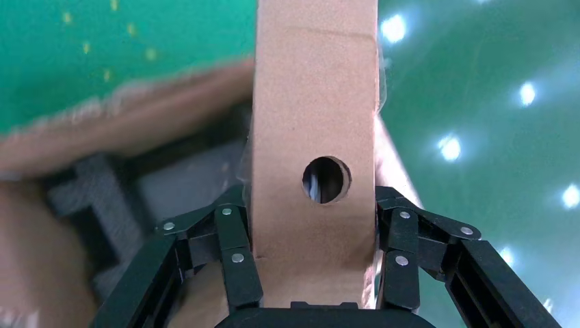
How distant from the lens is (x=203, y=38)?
54.1cm

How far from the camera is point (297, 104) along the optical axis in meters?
0.119

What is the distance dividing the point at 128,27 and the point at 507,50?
0.841m

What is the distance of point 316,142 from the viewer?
0.120 meters

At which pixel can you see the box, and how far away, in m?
[314,103], 0.120 m

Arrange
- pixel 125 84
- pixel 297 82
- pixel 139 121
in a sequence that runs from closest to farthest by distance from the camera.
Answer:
pixel 297 82 < pixel 139 121 < pixel 125 84

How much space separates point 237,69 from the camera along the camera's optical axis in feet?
1.183

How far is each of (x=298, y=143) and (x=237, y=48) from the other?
1.632 ft

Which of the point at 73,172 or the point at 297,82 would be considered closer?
the point at 297,82

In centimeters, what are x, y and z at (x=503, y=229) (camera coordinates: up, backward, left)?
(-14.7, -69.8, -49.9)

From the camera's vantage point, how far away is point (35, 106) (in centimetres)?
46.6

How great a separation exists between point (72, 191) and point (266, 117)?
0.425 metres

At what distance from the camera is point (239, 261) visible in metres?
0.091

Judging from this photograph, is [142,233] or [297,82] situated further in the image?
[142,233]

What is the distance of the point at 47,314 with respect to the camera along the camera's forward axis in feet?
1.096

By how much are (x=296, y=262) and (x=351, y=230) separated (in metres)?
0.026

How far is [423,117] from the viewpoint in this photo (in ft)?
2.165

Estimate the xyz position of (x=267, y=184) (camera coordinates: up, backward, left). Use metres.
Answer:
(-0.007, -0.117, 0.010)
